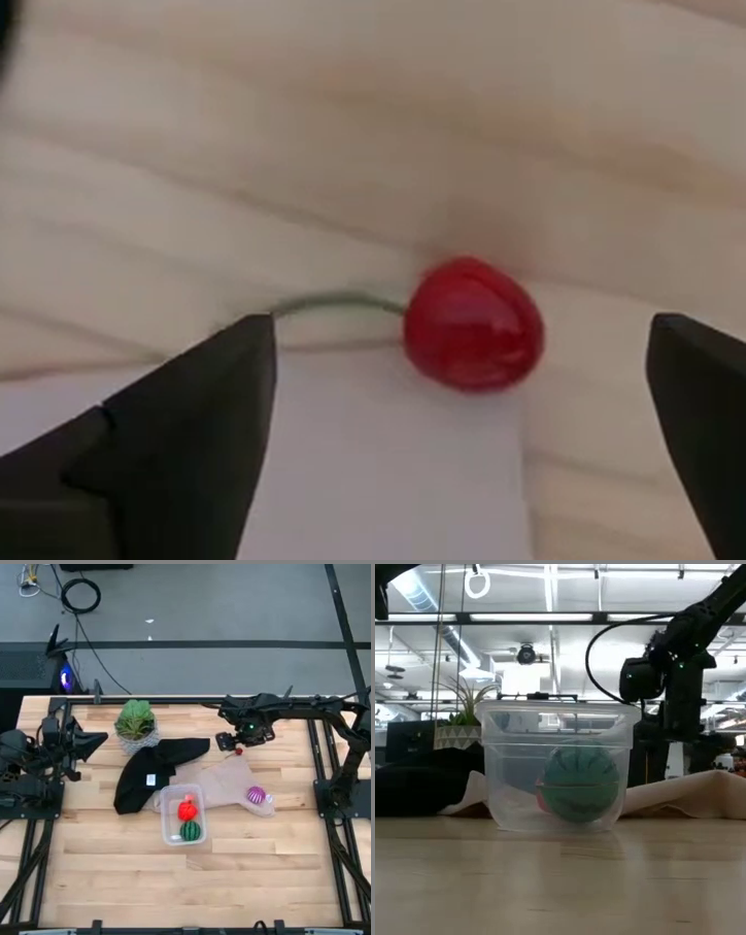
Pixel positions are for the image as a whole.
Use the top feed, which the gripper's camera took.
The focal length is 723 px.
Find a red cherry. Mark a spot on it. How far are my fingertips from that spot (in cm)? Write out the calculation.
Where the fingertips would meet: pixel (477, 340), depth ≈ 10.9 cm
Red cherry: pixel (474, 324), depth ≈ 13.2 cm
Ahead = object depth − fingertip depth = 13.2 − 10.9 = 2.3 cm
Right of the fingertips ≈ 0.2 cm
Down from the fingertips ≈ 0.1 cm
Total distance = √(ahead² + right² + down²) = √(2.3² + 0.2² + 0.1²) = 2.3 cm
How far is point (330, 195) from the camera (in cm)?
13.7
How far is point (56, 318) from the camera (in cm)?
14.8
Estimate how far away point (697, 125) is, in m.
0.127
